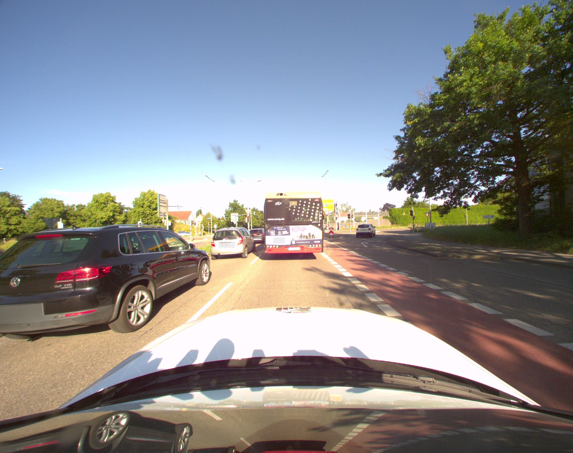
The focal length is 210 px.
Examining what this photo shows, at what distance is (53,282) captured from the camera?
8.61ft

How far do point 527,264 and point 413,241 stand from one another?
8823 mm

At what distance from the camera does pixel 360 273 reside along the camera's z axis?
6.74m

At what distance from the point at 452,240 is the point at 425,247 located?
4638 millimetres

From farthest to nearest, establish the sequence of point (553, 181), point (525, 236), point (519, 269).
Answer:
point (553, 181) > point (525, 236) > point (519, 269)

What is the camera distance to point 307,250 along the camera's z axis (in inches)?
362

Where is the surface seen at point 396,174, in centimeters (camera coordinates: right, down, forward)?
(614, -289, 1245)

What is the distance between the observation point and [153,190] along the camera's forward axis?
2279 inches

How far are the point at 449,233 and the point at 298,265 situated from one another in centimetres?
1373

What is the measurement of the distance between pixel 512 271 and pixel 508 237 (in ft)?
22.0

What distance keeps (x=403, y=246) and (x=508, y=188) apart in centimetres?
1006

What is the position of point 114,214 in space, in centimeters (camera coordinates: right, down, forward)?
(-4583, -275, 5591)

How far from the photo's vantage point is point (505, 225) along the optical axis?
47.3 feet

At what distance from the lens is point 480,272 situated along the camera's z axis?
22.1 feet

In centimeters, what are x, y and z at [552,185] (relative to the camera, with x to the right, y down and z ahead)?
(1792, -269, 1465)

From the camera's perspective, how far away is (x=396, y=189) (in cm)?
1496

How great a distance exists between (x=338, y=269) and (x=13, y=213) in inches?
3400

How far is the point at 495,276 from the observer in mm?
6222

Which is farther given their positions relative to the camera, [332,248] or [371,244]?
[371,244]

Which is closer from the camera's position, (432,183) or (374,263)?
(374,263)

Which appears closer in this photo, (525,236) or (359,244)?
(525,236)

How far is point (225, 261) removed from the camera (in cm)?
998

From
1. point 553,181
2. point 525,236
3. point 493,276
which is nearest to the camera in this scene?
point 493,276
